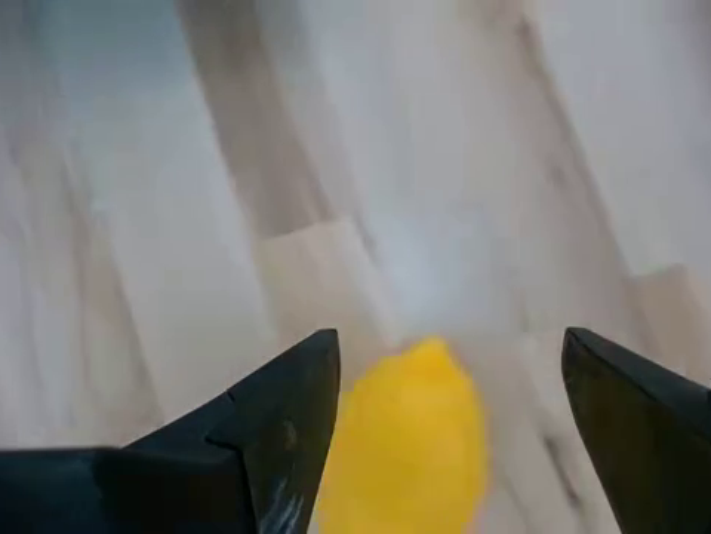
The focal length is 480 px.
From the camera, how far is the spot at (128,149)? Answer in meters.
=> It's roughly 0.179 m from the lens.
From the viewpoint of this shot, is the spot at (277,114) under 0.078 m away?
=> no
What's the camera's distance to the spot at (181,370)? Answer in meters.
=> About 0.168 m.
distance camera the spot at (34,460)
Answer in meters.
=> It's 0.038 m away.
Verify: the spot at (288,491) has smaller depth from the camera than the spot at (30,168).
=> yes
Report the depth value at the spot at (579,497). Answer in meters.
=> Approximately 0.164 m.
